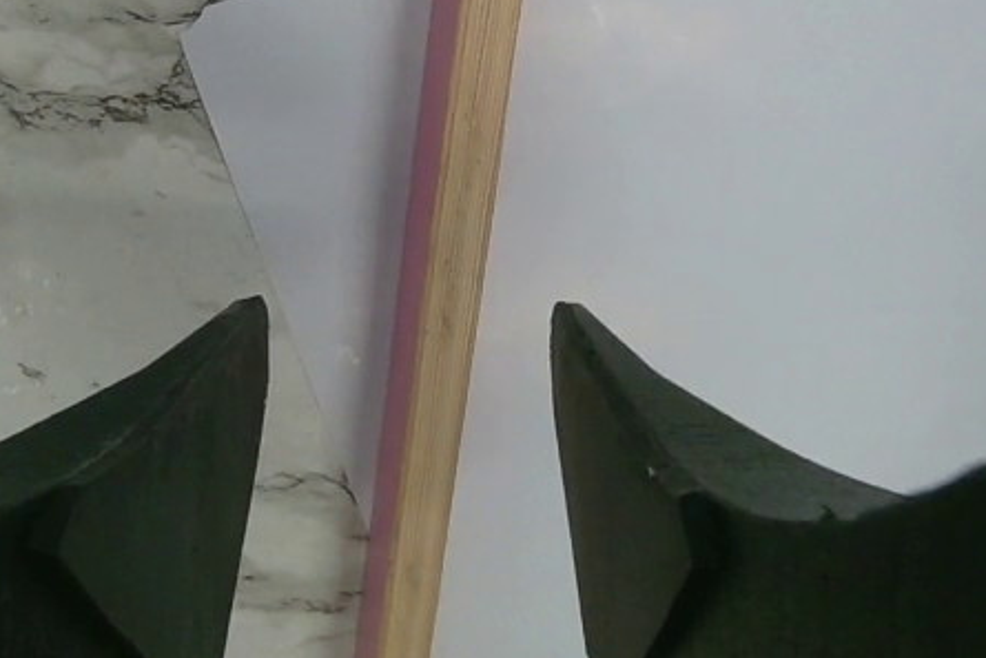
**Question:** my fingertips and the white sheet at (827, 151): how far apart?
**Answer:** 17.3 centimetres.

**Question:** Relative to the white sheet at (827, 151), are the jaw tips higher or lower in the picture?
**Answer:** Lower.

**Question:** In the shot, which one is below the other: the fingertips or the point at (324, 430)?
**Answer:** The point at (324, 430).

